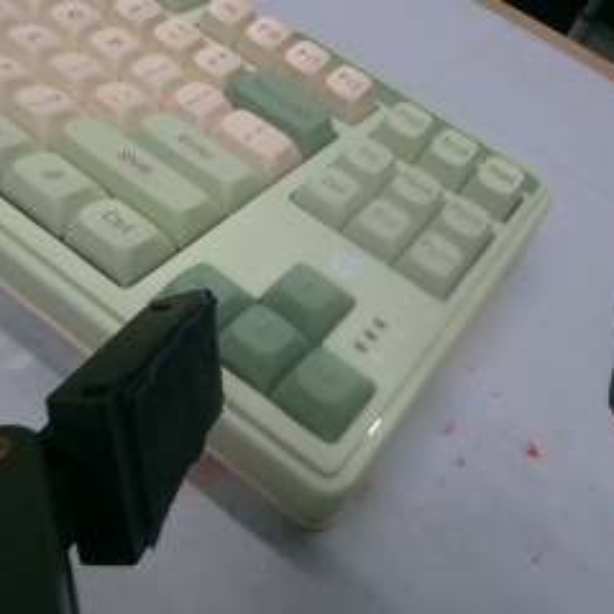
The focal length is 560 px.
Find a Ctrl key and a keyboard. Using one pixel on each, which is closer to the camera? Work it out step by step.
Ctrl key: pixel (111, 236), depth ≈ 13.9 cm
Keyboard: pixel (141, 147), depth ≈ 16.7 cm
Comparison: 13.9 < 16.7
Closer: Ctrl key
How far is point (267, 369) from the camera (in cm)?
13.2
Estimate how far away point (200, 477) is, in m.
0.139
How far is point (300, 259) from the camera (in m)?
0.160
